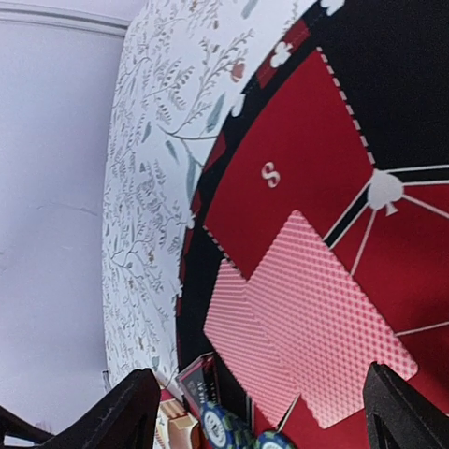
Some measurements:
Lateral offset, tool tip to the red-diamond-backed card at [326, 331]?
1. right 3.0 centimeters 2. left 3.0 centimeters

1

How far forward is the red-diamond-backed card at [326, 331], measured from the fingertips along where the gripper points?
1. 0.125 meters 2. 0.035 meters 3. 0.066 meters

2

